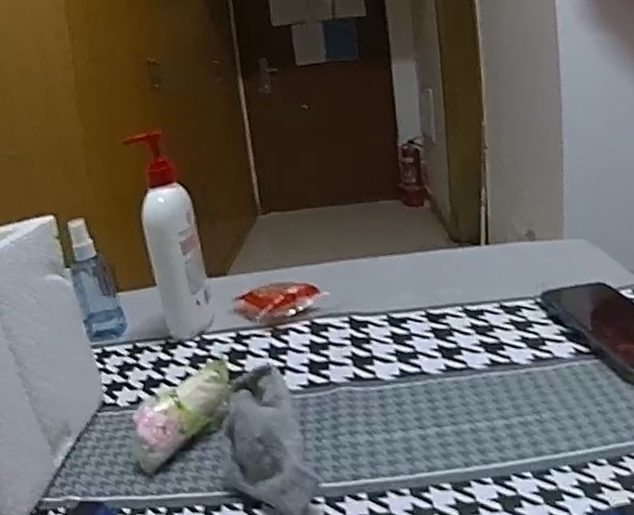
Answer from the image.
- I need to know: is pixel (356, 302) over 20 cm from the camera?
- Yes.
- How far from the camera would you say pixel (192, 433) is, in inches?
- 14.5 in.
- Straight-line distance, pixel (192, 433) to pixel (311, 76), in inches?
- 149.4 in.
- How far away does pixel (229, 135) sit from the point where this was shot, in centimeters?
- 349.1 cm.
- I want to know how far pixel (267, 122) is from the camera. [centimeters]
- 400.6 cm.
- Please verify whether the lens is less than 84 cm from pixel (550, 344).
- Yes.
